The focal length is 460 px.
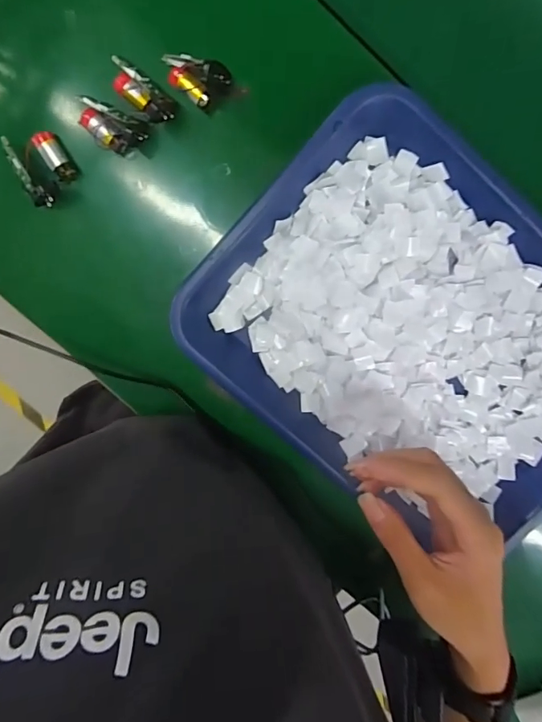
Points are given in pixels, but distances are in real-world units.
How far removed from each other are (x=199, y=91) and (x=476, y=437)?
358mm

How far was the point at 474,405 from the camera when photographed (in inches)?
15.37

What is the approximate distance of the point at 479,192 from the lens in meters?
0.331

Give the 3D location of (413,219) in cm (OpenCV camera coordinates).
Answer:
(10.9, -11.0, 34.2)

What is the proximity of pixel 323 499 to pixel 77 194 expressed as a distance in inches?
23.77

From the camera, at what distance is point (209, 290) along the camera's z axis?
1.174 ft

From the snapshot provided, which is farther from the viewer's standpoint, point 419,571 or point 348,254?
point 348,254

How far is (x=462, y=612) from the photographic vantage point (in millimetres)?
294

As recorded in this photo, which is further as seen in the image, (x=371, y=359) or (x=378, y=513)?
(x=371, y=359)

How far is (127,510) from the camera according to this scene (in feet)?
0.815

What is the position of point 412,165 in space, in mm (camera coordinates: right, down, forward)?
(109, -153, 341)

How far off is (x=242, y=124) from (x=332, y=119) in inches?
14.20

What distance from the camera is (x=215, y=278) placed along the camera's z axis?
0.353m

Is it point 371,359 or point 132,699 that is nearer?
point 132,699

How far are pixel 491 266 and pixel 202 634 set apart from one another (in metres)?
0.311

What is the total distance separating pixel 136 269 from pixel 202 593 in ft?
2.248

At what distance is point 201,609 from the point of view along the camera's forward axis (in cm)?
21.2

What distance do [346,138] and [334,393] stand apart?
0.200 m

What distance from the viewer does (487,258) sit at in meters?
0.350

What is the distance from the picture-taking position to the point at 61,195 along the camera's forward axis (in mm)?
700

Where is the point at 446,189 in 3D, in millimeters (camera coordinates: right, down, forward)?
(135, -133, 340)

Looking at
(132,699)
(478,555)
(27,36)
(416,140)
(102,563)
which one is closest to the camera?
(132,699)

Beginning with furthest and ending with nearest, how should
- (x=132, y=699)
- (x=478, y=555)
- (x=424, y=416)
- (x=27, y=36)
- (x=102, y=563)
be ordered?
(x=27, y=36)
(x=424, y=416)
(x=478, y=555)
(x=102, y=563)
(x=132, y=699)
